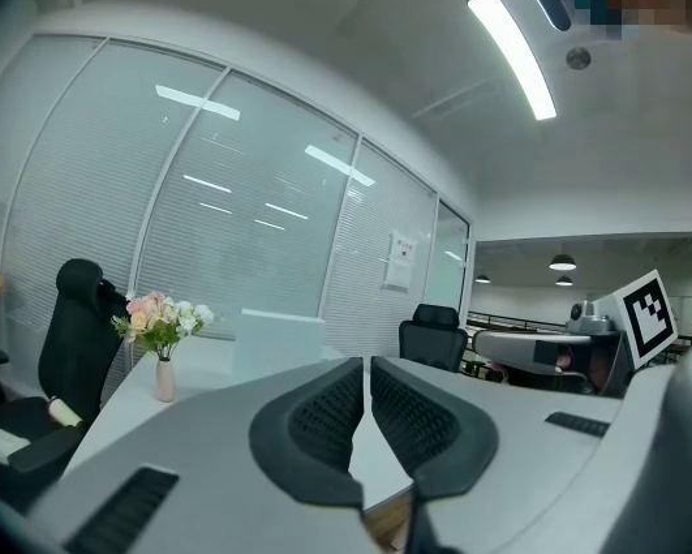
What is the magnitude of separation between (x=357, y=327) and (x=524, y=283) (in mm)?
5626

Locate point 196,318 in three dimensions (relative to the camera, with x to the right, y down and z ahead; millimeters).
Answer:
(-441, 127, 515)

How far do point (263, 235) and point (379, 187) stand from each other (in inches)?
41.54

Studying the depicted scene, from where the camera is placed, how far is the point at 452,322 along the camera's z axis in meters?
1.397

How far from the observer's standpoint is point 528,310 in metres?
4.136

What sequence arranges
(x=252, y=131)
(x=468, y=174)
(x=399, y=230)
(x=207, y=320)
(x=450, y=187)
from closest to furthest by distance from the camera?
1. (x=207, y=320)
2. (x=252, y=131)
3. (x=399, y=230)
4. (x=450, y=187)
5. (x=468, y=174)

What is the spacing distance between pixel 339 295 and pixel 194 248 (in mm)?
978

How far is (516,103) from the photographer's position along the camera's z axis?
4.399 ft

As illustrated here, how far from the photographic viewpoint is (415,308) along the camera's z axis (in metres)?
1.925

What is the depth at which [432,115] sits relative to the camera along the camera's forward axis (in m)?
1.842

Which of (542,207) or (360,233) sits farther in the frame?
(542,207)

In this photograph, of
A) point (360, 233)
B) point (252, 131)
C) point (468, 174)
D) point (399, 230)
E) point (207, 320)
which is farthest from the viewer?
point (468, 174)

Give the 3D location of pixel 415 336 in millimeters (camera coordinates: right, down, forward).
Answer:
(538, 483, 1477)

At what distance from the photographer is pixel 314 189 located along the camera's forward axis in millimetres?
1304

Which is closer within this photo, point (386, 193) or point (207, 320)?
point (207, 320)

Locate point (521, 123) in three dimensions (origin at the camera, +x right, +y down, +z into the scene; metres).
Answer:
(2.274, -2.017, 1.547)

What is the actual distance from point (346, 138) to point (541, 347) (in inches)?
69.13

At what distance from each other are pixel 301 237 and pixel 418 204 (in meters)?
1.309

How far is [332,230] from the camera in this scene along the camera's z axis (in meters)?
1.403

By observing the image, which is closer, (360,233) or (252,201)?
(252,201)

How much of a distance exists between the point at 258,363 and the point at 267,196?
1004 mm

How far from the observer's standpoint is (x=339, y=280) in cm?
145.6

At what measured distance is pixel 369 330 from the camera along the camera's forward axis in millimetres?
1631
